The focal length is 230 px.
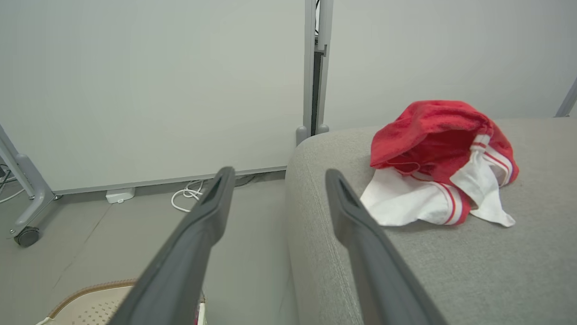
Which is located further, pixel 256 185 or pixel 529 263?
pixel 256 185

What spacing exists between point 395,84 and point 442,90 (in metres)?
0.19

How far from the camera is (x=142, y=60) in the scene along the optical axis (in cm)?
62.2

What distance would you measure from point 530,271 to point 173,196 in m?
0.95

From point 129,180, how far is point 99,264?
0.30 metres

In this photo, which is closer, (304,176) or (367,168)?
(367,168)

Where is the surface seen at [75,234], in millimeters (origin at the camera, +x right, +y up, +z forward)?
(-712, -241, 722)

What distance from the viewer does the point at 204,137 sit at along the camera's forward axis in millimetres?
778

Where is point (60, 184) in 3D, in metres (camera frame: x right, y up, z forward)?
(-0.830, -0.080, 0.783)

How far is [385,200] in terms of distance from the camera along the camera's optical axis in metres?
0.30

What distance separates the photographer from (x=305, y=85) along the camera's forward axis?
2.421ft

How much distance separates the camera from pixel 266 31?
637 mm

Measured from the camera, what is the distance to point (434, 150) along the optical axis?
288mm

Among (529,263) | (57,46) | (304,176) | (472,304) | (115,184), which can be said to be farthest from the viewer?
(115,184)

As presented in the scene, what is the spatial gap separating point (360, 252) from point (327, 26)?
2.364ft

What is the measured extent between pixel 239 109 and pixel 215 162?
226 millimetres

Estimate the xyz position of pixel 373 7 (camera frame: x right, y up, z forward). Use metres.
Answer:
(0.238, 0.433, 0.638)

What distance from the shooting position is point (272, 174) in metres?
0.98

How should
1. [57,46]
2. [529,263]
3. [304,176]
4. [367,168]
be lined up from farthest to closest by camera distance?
[57,46] → [304,176] → [367,168] → [529,263]

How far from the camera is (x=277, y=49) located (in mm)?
667

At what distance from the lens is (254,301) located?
1.823ft

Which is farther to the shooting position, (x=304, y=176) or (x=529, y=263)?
(x=304, y=176)

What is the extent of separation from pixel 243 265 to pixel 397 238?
490 millimetres
